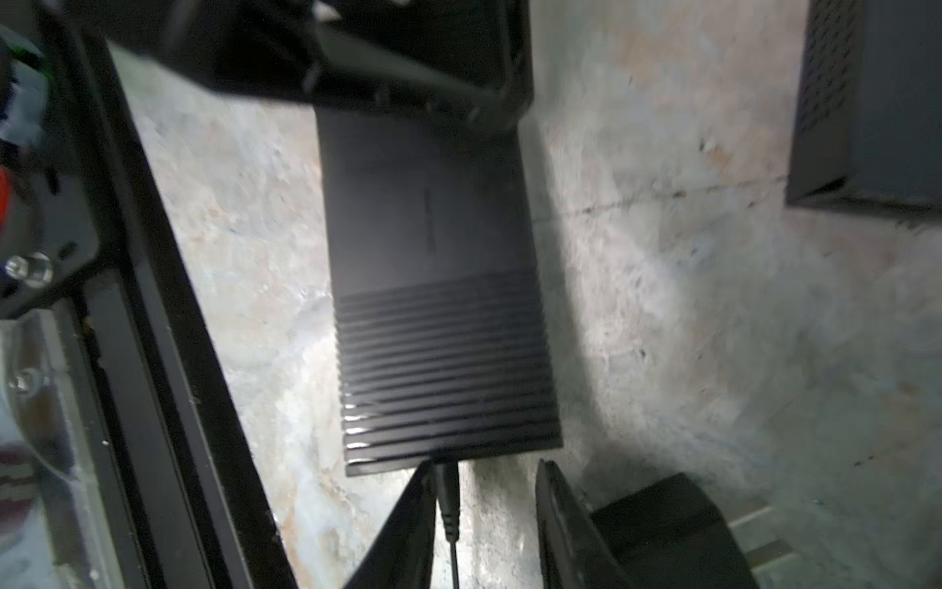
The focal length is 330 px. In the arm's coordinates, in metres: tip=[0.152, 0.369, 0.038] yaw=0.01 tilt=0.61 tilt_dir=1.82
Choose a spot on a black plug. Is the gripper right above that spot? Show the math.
Black plug: pixel (448, 492)
Going straight down, the gripper lands at: (494, 442)
Offset right in the picture ≈ -0.012 m
Offset up in the picture ≈ -0.007 m
Picture right, in the arm's axes = (cos(yaw), sin(yaw)) = (cos(0.01), sin(0.01)) = (1.000, 0.010)
Picture up, in the arm's axes = (-sin(yaw), cos(yaw)) = (-0.010, 1.000)
Move = offset right * picture right + offset up * picture up = -0.012 * (1.000, 0.010) + (-0.007) * (-0.010, 1.000) = (-0.012, -0.007) m
Target = tip + move = (0.152, 0.369) + (-0.012, -0.007) = (0.140, 0.362) m
Distance to move = sqrt((-0.012)^2 + (-0.007)^2) = 0.014 m
Lined up (within 0.02 m)? 0.014 < 0.02, so yes
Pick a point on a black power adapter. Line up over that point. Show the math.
Black power adapter: pixel (677, 530)
Going straight down, the gripper lands at: (494, 442)
Offset right in the picture ≈ 0.054 m
Offset up in the picture ≈ -0.013 m
Picture right, in the arm's axes = (cos(yaw), sin(yaw)) = (cos(0.01), sin(0.01)) = (1.000, 0.010)
Picture up, in the arm's axes = (-sin(yaw), cos(yaw)) = (-0.010, 1.000)
Move = offset right * picture right + offset up * picture up = 0.054 * (1.000, 0.010) + (-0.013) * (-0.010, 1.000) = (0.054, -0.012) m
Target = tip + move = (0.152, 0.369) + (0.054, -0.012) = (0.206, 0.357) m
Distance to move = sqrt(0.054^2 + (-0.012)^2) = 0.055 m
Lined up already (within 0.02 m)? 0.055 >= 0.02, so no
